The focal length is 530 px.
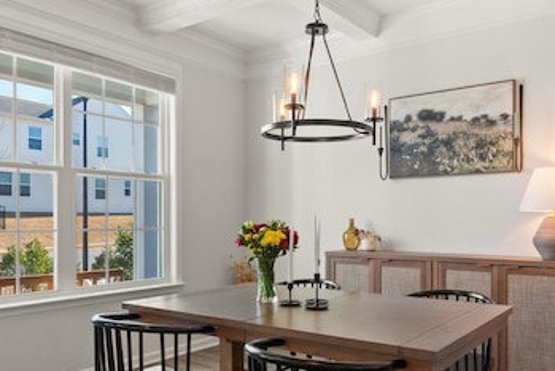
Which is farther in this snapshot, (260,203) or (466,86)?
(260,203)

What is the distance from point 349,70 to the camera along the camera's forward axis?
15.8 ft

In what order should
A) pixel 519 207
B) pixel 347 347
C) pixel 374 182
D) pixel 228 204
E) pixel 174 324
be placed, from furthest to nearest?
1. pixel 228 204
2. pixel 374 182
3. pixel 519 207
4. pixel 174 324
5. pixel 347 347

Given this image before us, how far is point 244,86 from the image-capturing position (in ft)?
18.4

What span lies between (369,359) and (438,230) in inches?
97.0

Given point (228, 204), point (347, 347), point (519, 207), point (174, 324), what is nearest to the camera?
point (347, 347)

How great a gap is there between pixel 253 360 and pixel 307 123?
1.06 m

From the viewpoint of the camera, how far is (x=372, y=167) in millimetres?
4579

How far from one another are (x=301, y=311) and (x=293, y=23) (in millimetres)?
2949

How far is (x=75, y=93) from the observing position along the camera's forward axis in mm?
4242

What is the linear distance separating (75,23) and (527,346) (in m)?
3.96

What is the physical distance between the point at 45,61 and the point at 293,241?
2463mm

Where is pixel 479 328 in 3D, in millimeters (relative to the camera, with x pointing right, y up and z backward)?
(823, -583, -2070)

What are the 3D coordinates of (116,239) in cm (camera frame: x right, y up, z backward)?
(-134, -46, -448)

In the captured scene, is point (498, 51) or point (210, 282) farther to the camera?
point (210, 282)

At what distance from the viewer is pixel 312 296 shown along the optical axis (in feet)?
9.53

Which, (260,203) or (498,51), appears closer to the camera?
(498,51)

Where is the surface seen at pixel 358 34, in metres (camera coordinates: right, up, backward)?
(0.68, 1.24, -4.45)

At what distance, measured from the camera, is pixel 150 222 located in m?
4.76

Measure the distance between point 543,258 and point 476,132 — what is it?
3.60 feet

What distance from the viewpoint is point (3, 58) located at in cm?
384

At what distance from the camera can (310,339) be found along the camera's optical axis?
2031 millimetres

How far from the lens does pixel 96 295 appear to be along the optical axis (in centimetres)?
414
